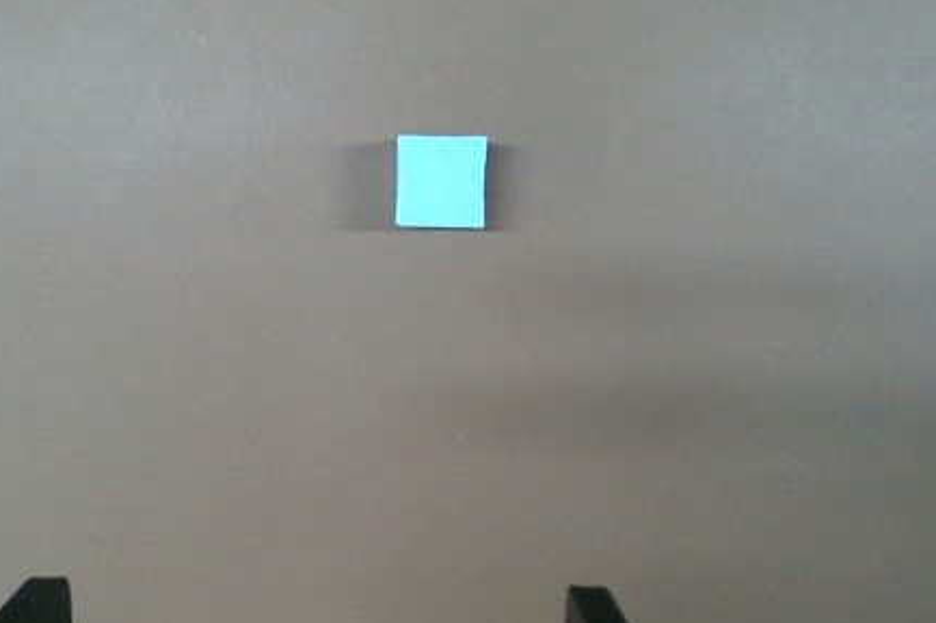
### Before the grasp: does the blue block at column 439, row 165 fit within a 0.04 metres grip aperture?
nope

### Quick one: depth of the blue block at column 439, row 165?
The camera is 54.8 centimetres from the blue block at column 439, row 165.

